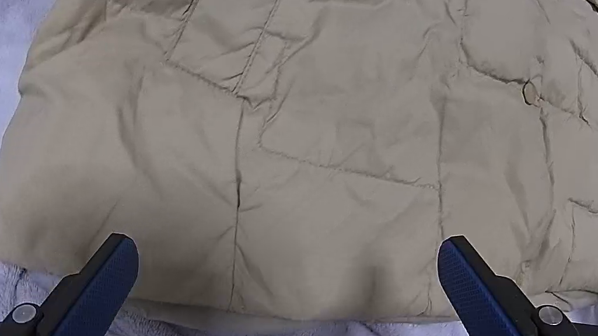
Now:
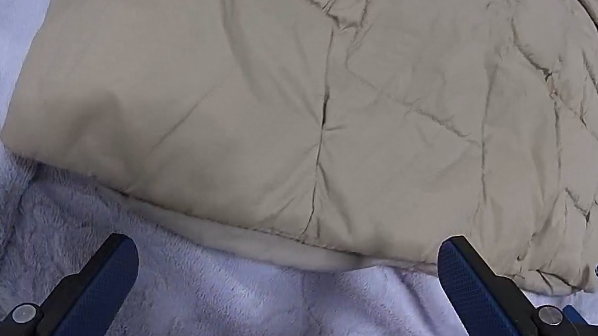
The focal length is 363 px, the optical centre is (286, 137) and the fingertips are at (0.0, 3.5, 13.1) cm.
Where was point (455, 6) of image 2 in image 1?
[381, 47]
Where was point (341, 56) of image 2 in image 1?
[253, 136]
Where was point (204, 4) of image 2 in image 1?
[107, 126]
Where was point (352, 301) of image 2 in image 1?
out of view
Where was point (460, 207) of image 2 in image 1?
[410, 260]
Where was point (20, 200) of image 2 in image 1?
[15, 289]
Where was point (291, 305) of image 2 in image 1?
out of view
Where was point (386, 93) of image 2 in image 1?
[307, 161]
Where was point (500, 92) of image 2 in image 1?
[454, 124]
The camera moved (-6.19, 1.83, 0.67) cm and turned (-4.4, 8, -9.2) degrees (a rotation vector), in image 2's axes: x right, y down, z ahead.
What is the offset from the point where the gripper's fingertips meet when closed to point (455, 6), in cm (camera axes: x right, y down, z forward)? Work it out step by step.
In image 1: (381, 47)
Lens distortion: too large to triangulate
Depth by eye ≈ 18.0 cm
Right of the camera ≈ 9.6 cm
Down from the camera ≈ -7.4 cm
Offset = (right, down, depth) − fingertips = (9.6, -7.4, 18.0) − (0.0, 3.5, 13.1) = (9.6, -10.9, 4.9) cm
Is that point where the fingertips would close? no
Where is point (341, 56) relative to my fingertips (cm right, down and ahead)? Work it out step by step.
In image 1: (253, 136)
Lens distortion: small
Without the rotation = (253, 136) rotated by (4.4, -8, 9.2) degrees = (204, 98)
Disparity in x = 204 − 341 = -137 px
Pixels from centre = 204 − 286 = -82 px
Depth = (focal length × move right − pixels from centre × move ahead) / disparity = (363 × (-6.19) − (-82) × 0.67) / (-137) = (-2246.97 − (-54.94)) / (-137) = -2192.03 / (-137) = 16.0 cm
Right of the camera = (x − centre x) × depth / focal length = (341 − 286) × 16.0 / 363 = 2.4 cm
Down from the camera = (y − centre y) × depth / focal length = (56 − 137) × 16.0 / 363 = -3.6 cm
Offset = (right, down, depth) − fingertips = (2.4, -3.6, 16.0) − (0.0, 3.5, 13.1) = (2.4, -7.1, 2.9) cm
Is that point where the fingertips would close? no
